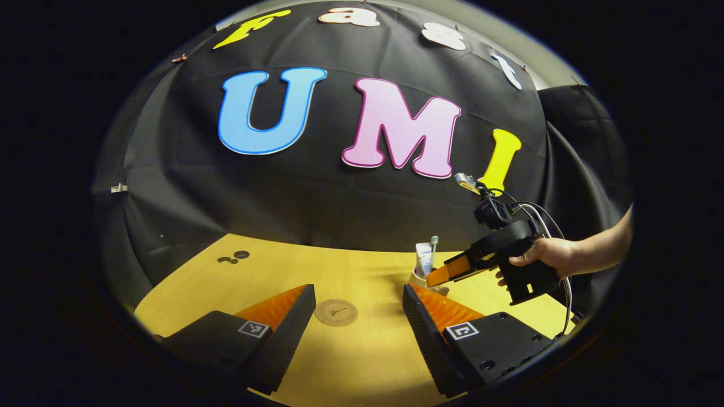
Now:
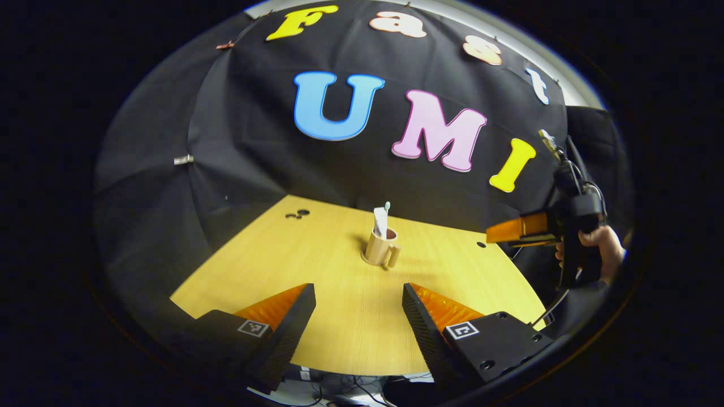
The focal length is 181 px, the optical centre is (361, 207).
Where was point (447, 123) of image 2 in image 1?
[413, 116]
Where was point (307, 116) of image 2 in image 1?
[233, 127]
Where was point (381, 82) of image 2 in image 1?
[322, 73]
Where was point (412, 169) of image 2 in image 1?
[375, 183]
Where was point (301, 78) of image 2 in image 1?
[231, 82]
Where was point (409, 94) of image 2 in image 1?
[360, 83]
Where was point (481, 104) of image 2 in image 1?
[451, 92]
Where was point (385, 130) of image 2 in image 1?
[333, 135]
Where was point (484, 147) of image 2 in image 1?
[463, 144]
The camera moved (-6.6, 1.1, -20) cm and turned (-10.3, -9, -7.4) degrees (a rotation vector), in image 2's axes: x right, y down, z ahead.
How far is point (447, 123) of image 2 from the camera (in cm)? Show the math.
Same point in image 1: (413, 116)
Lens distortion: too large to triangulate
Depth ≈ 56.6 cm
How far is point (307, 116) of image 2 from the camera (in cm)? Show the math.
Same point in image 1: (233, 127)
Lens distortion: too large to triangulate
Depth ≈ 55.7 cm
